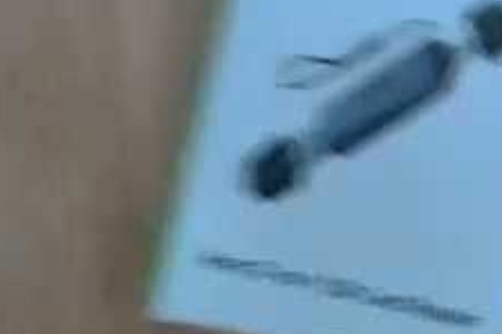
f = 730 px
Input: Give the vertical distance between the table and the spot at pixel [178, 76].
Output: Around 0.000 metres.
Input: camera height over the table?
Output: Around 0.181 metres.
